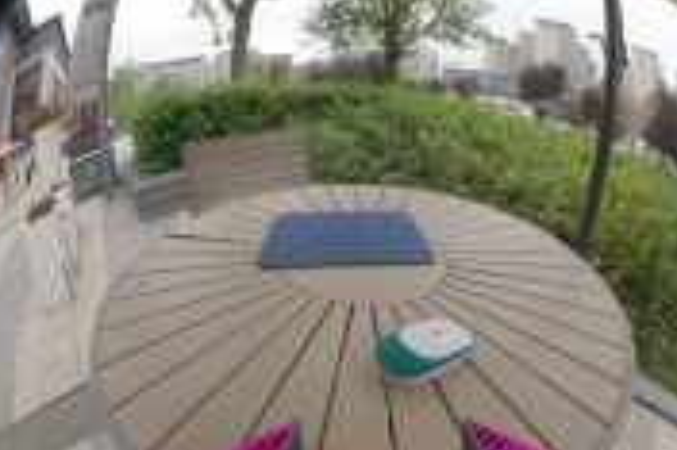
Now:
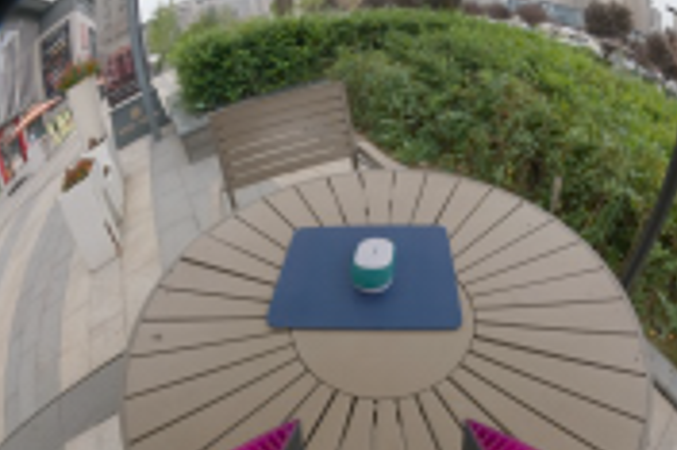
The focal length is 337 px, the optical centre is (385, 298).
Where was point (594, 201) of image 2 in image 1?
hidden
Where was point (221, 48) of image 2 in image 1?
[180, 108]
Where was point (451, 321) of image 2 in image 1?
[427, 258]
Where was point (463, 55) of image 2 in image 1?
[403, 121]
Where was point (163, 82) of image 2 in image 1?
[116, 147]
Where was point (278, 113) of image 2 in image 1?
[245, 151]
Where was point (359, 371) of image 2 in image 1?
[351, 288]
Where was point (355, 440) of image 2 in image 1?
[358, 333]
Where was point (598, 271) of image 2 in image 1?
[543, 236]
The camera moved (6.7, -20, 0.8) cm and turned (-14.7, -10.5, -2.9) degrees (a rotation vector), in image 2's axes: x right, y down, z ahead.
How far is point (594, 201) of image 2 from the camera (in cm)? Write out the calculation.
Same point in image 1: hidden, so can't triangulate
Estimated depth ≈ 132.0 cm
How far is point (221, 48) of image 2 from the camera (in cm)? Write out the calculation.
Same point in image 1: (180, 108)
Lens distortion: too large to triangulate
Estimated depth ≈ 213.9 cm
